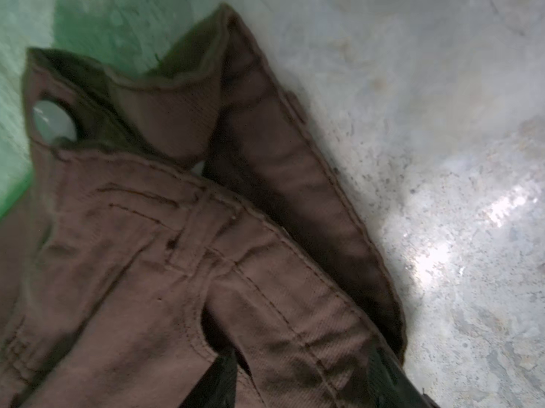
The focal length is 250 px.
Prompt: For the pale button to end up at the waistband fabric at (238, 236), does it shift right or left?
Response: Right

Prompt: To bring the waistband fabric at (238, 236) over to the pale button, does the robot need to move it down or up in the image?
Response: Up

